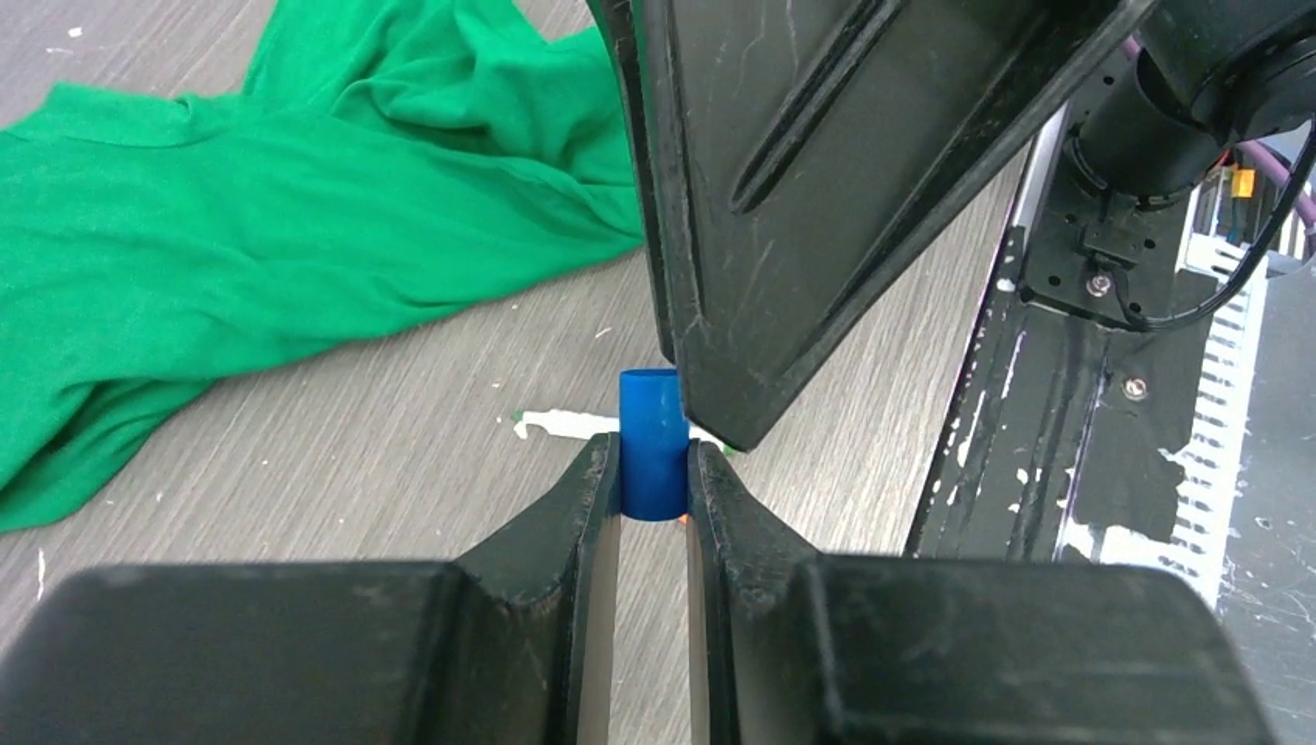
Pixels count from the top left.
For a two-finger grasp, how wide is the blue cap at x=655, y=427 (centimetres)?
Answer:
1.4 centimeters
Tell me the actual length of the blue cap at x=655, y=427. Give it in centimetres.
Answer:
3.1 centimeters
